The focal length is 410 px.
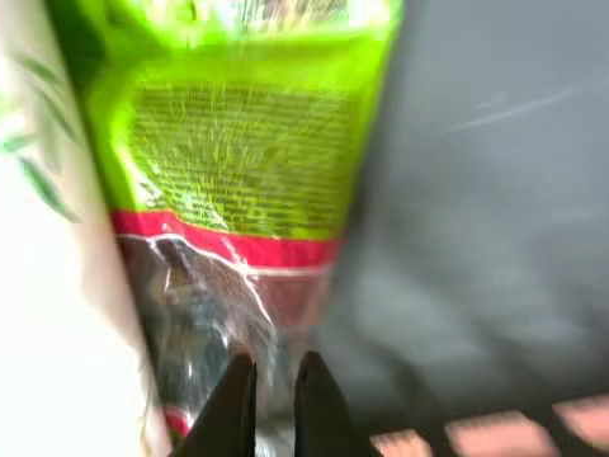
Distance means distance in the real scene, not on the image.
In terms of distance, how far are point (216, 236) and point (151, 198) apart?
0.02 m

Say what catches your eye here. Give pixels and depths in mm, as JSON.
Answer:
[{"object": "grey basket wall", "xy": [522, 191], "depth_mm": 140}, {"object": "green packet", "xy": [230, 152], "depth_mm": 108}, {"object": "white pack", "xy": [1, 254], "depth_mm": 101}]

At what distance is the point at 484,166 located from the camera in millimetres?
138

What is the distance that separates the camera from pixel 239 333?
0.416 ft

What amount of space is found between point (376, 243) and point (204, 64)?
8.1 centimetres

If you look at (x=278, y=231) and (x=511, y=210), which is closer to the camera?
(x=278, y=231)

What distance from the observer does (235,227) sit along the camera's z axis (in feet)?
0.37

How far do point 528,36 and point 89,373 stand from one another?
0.17 metres

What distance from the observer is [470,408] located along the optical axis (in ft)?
0.51

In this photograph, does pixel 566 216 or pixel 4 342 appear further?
pixel 566 216

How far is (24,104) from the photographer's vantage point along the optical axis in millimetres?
92

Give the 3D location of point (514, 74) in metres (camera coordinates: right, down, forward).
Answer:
(0.063, -0.046, 0.129)

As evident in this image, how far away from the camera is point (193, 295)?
12.5 centimetres

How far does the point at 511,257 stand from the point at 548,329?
0.101ft

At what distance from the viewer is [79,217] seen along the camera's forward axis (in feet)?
0.35

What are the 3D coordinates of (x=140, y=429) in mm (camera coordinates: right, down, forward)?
(-55, 67, 133)

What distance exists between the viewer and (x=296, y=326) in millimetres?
129
